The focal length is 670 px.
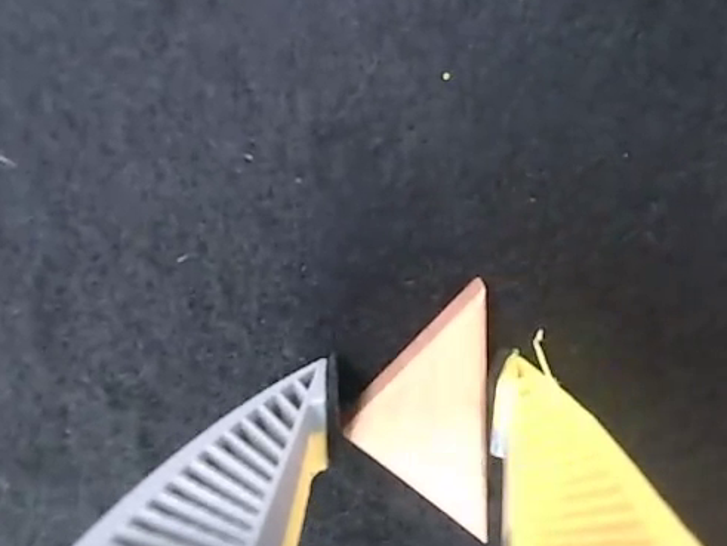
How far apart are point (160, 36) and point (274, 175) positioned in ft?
0.084

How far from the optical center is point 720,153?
0.104m

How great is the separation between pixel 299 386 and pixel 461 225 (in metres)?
0.037

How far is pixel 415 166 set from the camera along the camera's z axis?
0.344ft

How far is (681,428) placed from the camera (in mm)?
117

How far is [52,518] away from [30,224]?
53 mm

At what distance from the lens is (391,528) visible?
0.385 ft

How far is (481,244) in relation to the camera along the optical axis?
0.108 metres

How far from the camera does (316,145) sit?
0.340ft

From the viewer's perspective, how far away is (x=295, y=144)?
10.4 cm

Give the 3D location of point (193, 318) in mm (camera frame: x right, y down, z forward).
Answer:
(-28, 8, 112)

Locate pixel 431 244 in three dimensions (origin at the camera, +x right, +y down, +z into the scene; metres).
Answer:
(0.011, -0.005, 0.108)

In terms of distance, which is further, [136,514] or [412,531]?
[412,531]

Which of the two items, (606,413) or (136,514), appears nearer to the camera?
(136,514)

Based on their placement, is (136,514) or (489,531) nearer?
(136,514)

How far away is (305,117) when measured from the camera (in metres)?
0.103

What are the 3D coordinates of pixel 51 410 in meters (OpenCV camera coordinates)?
(-0.053, 0.024, 0.116)

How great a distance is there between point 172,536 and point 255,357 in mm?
36

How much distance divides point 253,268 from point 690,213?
7.0 centimetres

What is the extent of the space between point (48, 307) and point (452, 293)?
6.7 cm

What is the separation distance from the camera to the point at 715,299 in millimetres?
111
